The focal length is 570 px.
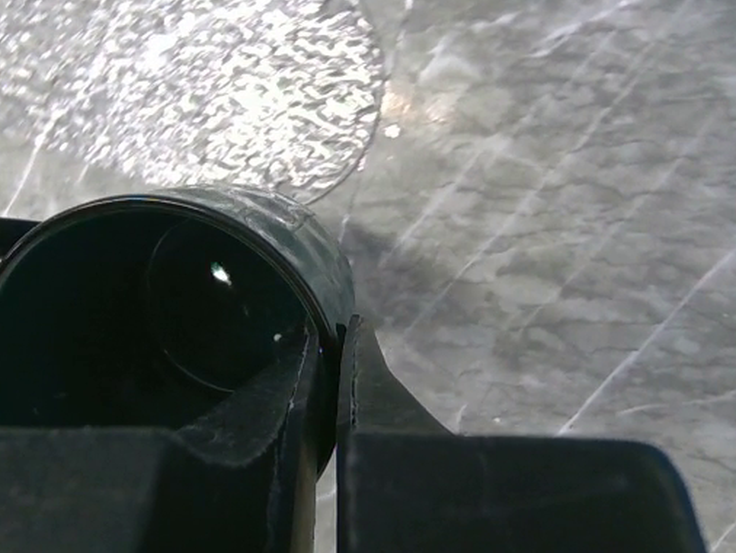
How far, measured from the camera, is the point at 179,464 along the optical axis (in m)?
0.035

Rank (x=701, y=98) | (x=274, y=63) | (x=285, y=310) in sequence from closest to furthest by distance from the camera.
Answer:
(x=285, y=310) → (x=701, y=98) → (x=274, y=63)

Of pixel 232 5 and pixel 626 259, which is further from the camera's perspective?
pixel 232 5

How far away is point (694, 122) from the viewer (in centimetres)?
22.6

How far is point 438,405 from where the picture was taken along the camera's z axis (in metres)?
0.262

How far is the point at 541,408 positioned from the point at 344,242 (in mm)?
114

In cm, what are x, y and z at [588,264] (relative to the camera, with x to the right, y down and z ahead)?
(9.2, -0.5, 24.1)

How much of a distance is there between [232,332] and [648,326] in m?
0.168

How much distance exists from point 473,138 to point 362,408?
0.182 m

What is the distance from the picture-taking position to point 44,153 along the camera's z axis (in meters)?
0.292

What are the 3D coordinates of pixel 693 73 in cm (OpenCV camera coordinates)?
(12.8, -8.0, 22.3)

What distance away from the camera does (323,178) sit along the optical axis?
26.1 cm

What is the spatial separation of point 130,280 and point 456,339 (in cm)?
14.2

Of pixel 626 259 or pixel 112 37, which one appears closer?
pixel 626 259

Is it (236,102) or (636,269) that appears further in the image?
(236,102)

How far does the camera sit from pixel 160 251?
0.180m

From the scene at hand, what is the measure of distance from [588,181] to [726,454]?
12.6cm

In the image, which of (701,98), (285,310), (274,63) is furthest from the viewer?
(274,63)

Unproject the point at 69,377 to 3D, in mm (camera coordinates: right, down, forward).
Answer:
(-83, 28, 157)

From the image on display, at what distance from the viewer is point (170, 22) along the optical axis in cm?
26.7

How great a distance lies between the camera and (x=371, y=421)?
0.081 m

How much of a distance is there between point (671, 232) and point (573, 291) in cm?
4.5

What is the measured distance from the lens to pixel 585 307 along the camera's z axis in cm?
24.3
